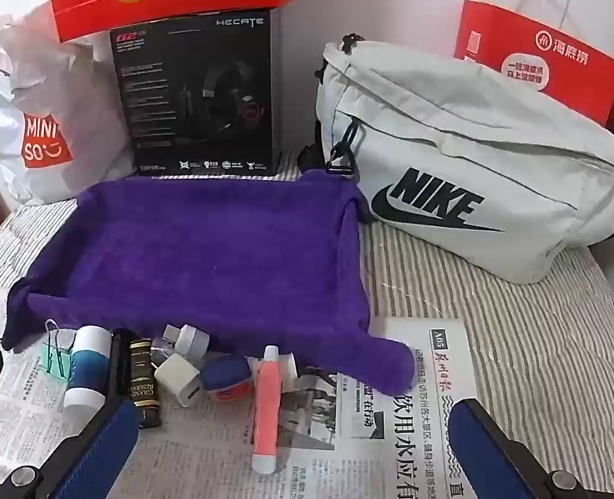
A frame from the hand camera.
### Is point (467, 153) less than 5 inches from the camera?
No.

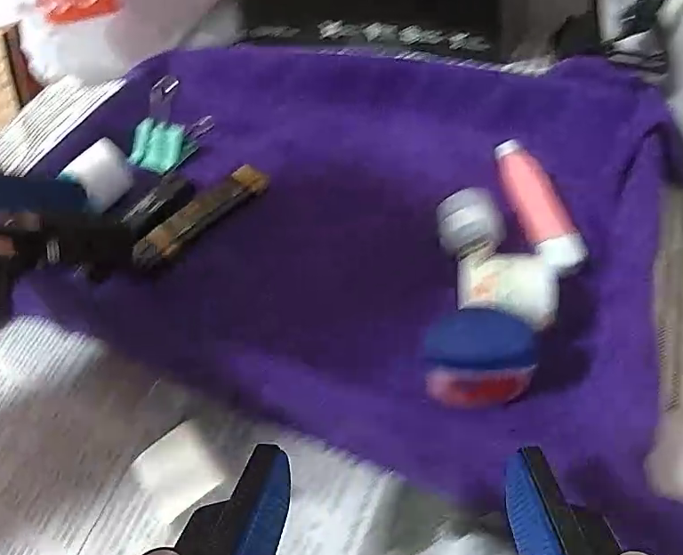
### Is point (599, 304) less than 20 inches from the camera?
Yes.

